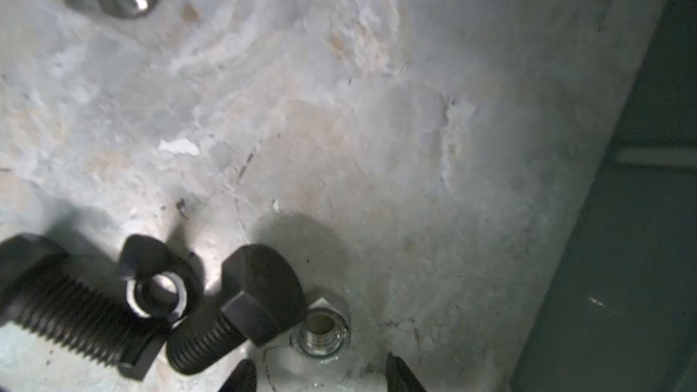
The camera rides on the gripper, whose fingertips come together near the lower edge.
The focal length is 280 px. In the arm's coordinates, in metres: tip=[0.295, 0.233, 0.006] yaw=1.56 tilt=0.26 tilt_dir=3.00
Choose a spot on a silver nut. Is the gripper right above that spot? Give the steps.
Silver nut: pixel (320, 338)
Spot straight below the gripper: (312, 368)
Offset right in the picture ≈ 0.002 m
Offset up in the picture ≈ 0.013 m
Picture right, in the arm's axes = (cos(yaw), sin(yaw)) = (cos(1.56), sin(1.56)) = (0.011, 1.000)
Picture up, in the arm's axes = (-sin(yaw), cos(yaw)) = (-1.000, 0.011)
Move = offset right × picture right + offset up × picture up = 0.002 × (0.011, 1.000) + 0.013 × (-1.000, 0.011) = (-0.013, 0.002) m
New position = tip + move = (0.295, 0.233) + (-0.013, 0.002) = (0.282, 0.235) m
Distance to move = √((-0.013)² + 0.002²) = 0.013 m
Lined up (within 0.02 m)? 0.013 < 0.02, so yes
